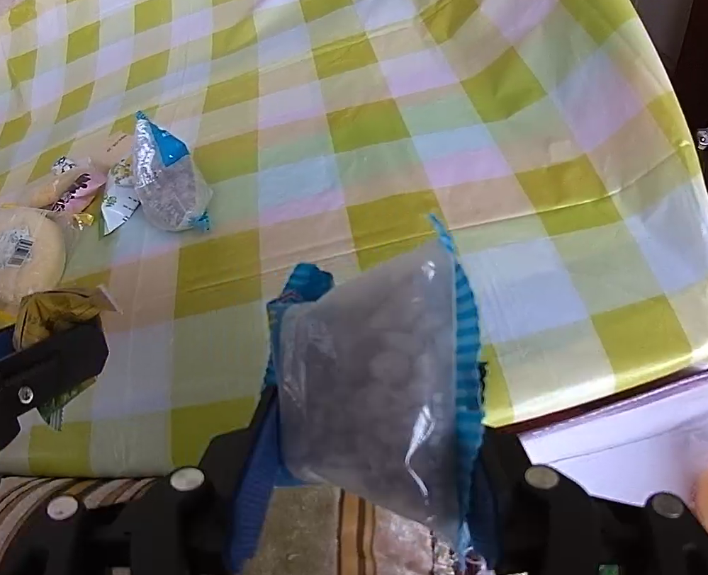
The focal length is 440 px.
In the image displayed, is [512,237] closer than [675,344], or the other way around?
[675,344]

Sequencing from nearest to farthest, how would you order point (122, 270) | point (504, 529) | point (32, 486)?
point (504, 529) < point (32, 486) < point (122, 270)

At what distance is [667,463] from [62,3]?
2.943 ft

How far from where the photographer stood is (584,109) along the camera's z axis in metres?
0.253

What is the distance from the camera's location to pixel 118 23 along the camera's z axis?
453 mm

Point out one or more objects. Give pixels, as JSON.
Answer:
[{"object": "clear bag", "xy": [368, 389]}]

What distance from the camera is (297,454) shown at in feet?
0.329

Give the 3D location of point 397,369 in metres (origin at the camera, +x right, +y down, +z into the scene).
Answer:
(0.010, 0.018, 0.094)

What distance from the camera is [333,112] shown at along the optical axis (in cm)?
33.0

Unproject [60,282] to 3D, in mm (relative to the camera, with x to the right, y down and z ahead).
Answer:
(-221, -4, 275)

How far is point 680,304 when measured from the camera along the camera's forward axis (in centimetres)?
19.8

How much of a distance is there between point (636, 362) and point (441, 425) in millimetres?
161

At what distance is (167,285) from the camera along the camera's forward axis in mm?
256

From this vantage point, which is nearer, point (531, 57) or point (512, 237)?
point (512, 237)

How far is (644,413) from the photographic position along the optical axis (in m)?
0.220

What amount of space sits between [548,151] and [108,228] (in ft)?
1.053

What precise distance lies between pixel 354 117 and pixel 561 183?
0.163 meters

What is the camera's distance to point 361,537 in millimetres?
156
